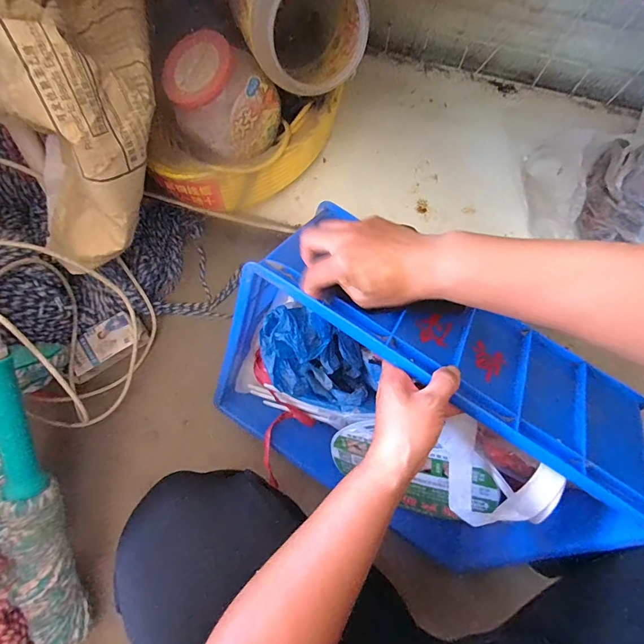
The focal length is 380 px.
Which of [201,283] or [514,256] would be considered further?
[201,283]

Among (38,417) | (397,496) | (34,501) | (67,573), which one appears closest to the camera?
(397,496)

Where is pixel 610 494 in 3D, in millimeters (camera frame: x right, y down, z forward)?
(263, 157, 349)

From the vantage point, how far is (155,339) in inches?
28.10

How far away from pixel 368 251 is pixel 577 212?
431 mm

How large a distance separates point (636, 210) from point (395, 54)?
487mm

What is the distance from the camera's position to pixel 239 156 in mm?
573

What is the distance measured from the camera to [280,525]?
0.42 m

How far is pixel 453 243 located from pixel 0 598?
32.15 inches

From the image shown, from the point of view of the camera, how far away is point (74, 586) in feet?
1.92

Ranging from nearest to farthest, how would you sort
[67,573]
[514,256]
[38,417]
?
[514,256], [67,573], [38,417]

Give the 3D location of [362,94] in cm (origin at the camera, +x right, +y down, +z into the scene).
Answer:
(7.1, -40.1, 67.7)

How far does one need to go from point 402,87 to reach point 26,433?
788mm

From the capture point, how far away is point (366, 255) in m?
0.31

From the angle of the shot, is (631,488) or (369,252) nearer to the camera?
(369,252)

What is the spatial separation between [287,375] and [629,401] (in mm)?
379

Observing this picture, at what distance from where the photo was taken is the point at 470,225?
63.5cm

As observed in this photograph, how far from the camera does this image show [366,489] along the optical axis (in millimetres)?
311

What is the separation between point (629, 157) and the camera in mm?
563

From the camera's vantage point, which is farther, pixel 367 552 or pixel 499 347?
pixel 499 347

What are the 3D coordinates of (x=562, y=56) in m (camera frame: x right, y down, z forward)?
(0.402, -0.443, 0.641)

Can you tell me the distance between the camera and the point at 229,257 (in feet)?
2.50

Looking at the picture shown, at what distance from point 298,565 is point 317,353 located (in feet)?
0.67
